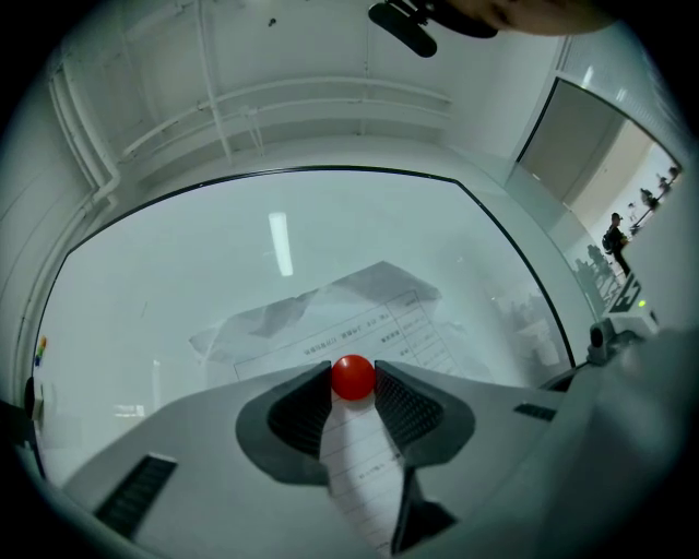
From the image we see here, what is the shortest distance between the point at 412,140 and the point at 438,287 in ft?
7.261

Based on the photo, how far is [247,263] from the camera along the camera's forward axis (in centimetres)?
15.1

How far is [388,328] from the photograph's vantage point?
138 mm

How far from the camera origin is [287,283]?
5.81 inches

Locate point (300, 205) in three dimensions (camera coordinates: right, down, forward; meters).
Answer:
(-0.064, -0.097, 0.202)

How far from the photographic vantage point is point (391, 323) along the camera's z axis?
14.1 cm

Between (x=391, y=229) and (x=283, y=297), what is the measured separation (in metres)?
0.151

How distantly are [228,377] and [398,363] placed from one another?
132 millimetres

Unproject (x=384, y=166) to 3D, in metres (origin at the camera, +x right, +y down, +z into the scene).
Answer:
(0.250, -0.803, 1.027)

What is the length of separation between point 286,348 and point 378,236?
0.505 feet

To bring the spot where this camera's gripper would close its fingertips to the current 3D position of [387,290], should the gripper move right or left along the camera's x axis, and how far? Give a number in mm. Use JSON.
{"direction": "right", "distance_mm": 27}

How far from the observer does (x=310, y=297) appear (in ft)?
0.463

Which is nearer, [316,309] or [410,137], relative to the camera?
[316,309]

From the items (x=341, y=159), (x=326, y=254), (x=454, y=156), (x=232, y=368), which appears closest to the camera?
(x=232, y=368)

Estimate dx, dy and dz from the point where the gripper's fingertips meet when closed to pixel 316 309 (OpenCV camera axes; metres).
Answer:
(-0.037, -0.027, 0.028)

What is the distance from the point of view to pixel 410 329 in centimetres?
13.7

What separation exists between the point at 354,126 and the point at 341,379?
2097 millimetres

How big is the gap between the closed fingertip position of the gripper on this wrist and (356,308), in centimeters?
4.5

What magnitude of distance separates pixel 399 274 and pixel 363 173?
8.43 inches

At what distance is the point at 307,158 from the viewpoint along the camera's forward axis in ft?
3.391

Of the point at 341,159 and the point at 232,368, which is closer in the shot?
the point at 232,368

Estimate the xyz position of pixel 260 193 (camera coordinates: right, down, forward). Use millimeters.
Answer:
(-130, -124, 207)

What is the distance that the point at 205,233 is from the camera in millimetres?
163

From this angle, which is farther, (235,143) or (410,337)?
(235,143)

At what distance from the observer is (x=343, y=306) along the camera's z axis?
14.4 cm

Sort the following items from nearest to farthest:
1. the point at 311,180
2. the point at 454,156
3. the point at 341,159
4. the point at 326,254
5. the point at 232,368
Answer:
1. the point at 232,368
2. the point at 326,254
3. the point at 311,180
4. the point at 341,159
5. the point at 454,156
